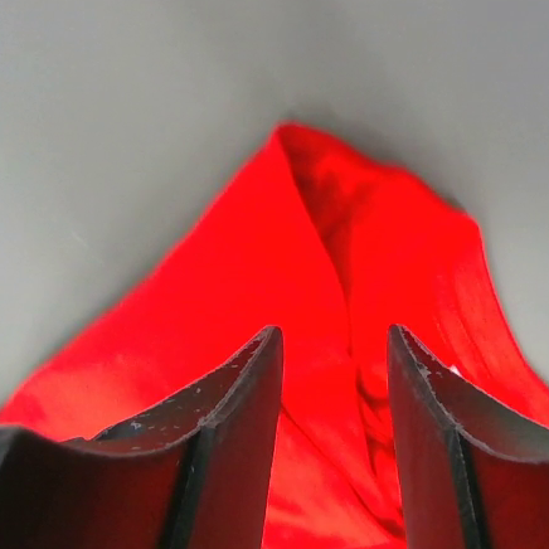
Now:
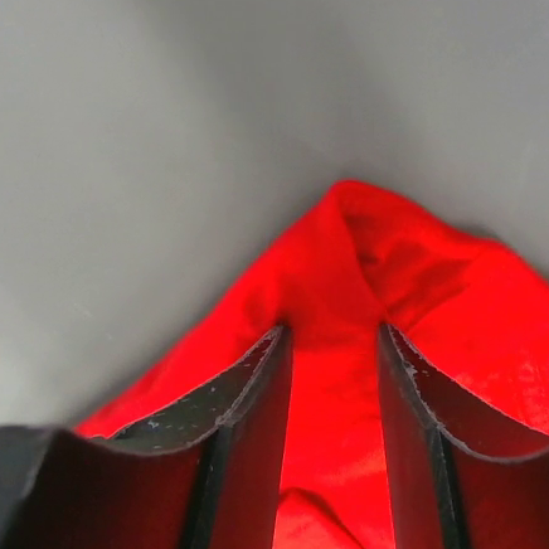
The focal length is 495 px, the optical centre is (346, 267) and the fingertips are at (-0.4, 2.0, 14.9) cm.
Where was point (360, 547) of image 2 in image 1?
[310, 443]
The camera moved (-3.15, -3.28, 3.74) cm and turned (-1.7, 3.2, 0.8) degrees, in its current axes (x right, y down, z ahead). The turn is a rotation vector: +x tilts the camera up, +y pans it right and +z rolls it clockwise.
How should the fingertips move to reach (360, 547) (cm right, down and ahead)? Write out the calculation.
In image 1: (310, 443)
Lens distortion: small
With the camera's turn undone = (310, 443) rotated by (1.7, -3.2, -0.8) degrees = (285, 428)
Shift in y = 428 − 547 = -119 px
Pixels from centre = 428 − 267 = 161 px
Depth = (focal length × move down − pixels from centre × move ahead) ÷ shift = (495 × (-3.28) − 161 × 3.74) ÷ (-119) = (-1623.6 − 602.14) ÷ (-119) = -2225.74 ÷ (-119) = 18.7 cm
Right of the camera = (x − centre x) × depth ÷ focal length = (360 − 346) × 18.7 ÷ 495 = 0.5 cm
Down from the camera = (y − centre y) × depth ÷ focal length = (547 − 267) × 18.7 ÷ 495 = 10.6 cm
From the fingertips = (right, down, depth) − fingertips = (0.5, 10.6, 18.7) − (-0.4, 2.0, 14.9) = (0.9, 8.6, 3.8) cm
Between the fingers? no
